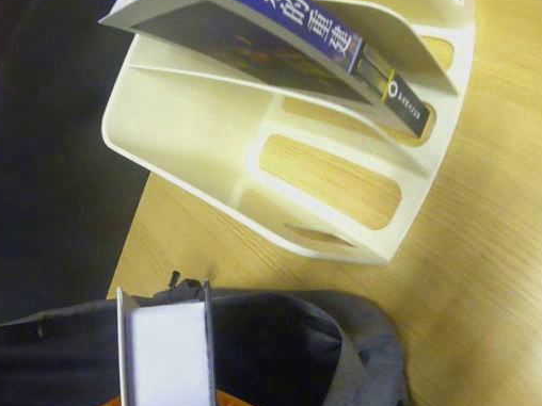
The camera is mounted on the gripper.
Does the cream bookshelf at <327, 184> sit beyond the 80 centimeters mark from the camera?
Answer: No.
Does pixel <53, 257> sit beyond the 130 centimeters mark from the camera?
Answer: No.
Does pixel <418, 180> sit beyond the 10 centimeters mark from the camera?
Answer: Yes.
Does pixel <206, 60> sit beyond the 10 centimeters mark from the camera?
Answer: Yes.
